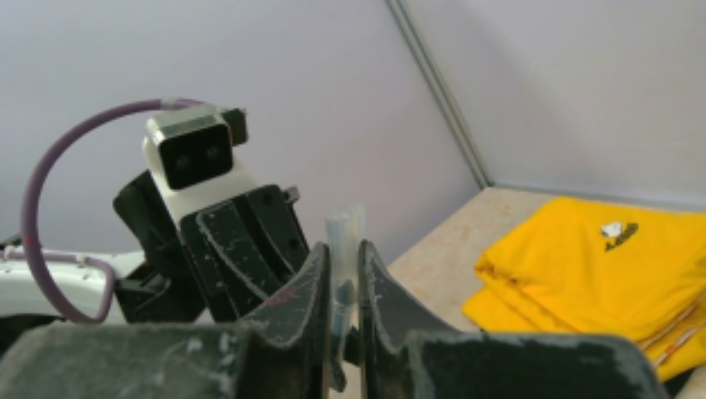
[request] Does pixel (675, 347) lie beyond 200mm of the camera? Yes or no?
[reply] yes
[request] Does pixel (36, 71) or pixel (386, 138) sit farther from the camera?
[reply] pixel (386, 138)
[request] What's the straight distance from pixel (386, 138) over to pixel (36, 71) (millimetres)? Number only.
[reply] 667
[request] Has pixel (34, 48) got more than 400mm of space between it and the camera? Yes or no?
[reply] yes
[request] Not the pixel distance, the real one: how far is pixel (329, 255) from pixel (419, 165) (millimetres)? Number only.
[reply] 830
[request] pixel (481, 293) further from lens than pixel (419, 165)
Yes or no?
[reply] no
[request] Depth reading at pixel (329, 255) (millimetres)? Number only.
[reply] 130
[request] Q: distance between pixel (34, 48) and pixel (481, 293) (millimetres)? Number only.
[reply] 837
